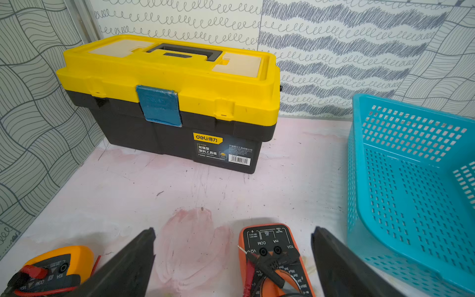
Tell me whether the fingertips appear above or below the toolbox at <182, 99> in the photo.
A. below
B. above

A

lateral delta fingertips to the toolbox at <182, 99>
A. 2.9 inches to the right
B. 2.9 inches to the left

B

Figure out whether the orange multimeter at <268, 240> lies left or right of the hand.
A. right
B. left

A

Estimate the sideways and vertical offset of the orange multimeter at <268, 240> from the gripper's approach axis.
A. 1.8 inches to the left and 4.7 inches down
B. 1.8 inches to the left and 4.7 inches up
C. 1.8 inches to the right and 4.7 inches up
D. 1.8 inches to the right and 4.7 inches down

D

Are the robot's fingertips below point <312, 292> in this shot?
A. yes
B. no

B

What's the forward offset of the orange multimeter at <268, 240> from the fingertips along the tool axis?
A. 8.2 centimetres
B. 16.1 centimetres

A

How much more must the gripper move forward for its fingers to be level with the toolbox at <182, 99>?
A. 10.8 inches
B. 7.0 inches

B

